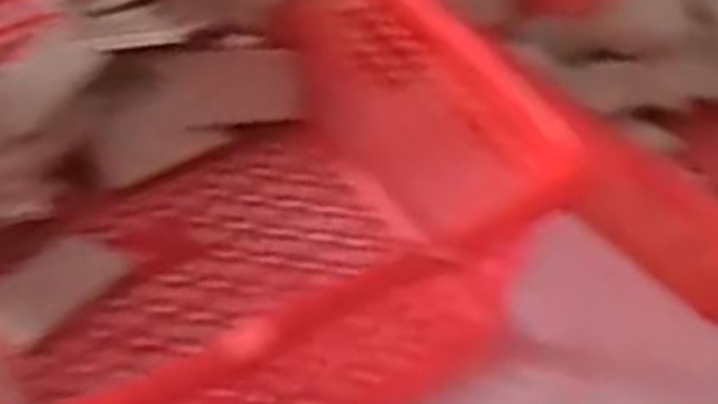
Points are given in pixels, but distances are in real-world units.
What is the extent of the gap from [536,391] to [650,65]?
0.947 ft

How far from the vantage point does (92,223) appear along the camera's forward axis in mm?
845

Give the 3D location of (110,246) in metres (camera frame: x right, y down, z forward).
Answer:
(-0.165, 0.029, 0.841)

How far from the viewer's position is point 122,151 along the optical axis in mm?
859

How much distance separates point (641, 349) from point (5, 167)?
16.78 inches

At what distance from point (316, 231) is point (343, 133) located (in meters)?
0.08

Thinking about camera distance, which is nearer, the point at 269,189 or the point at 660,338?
the point at 660,338

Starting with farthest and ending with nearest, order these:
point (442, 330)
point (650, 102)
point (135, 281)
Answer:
point (650, 102)
point (135, 281)
point (442, 330)

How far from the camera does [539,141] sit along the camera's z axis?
684 mm

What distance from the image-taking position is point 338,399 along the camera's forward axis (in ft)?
2.44

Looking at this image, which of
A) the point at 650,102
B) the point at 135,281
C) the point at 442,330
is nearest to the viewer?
the point at 442,330

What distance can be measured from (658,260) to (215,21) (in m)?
0.39

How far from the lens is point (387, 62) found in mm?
829

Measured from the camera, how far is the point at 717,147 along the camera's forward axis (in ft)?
2.87

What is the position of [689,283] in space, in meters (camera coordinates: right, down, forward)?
(0.198, 0.049, 0.736)

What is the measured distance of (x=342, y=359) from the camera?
734mm

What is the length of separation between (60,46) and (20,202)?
12.2 centimetres

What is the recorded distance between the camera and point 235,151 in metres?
0.88

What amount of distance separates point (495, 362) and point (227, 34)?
33.6 cm

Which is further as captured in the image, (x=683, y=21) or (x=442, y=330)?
(x=683, y=21)

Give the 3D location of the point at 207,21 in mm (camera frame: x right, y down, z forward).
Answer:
(-110, -132, 913)

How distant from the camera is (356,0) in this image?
92.0 centimetres
